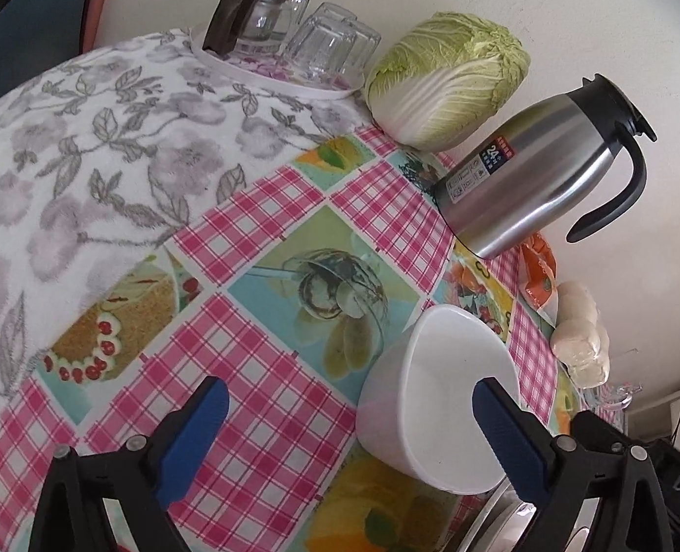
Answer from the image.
Depth ordering question: the point at (163, 390) in front of the point at (401, 259) relative to the camera?

yes

What's nearer the camera in this picture, the point at (233, 403) or the point at (424, 331)?

point at (233, 403)

camera to the point at (310, 200) longer than camera to the point at (484, 110)?

no

Can you tell how far the point at (230, 524) is from the camera, in cm?

11.1

